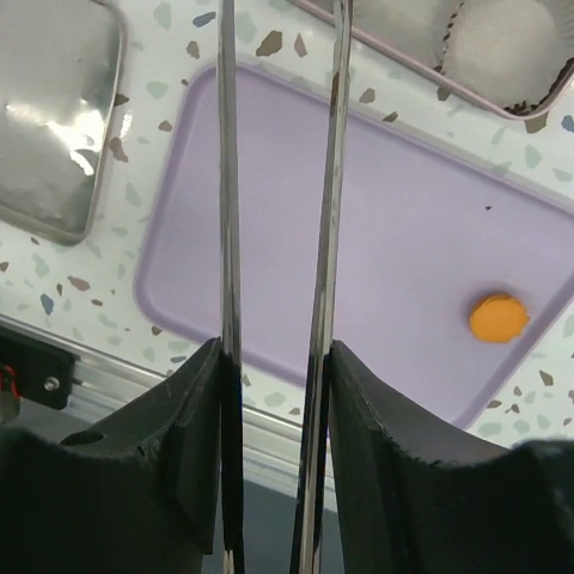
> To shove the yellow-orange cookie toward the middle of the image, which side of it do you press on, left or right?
right
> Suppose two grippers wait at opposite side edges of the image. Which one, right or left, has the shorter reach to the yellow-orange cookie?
right
